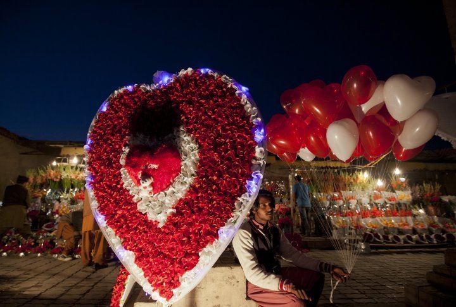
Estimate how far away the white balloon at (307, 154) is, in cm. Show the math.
Endpoints: (300, 149), (312, 160)
Actual span ~ 31.4 cm
Apparent span = sqrt((312 - 300)**2 + (160 - 149)**2) = 16 px
Focal length ~ 250 px
Depth = focal length * actual span / apparent span = 250 * 31.4 / 16 = 490.6 cm
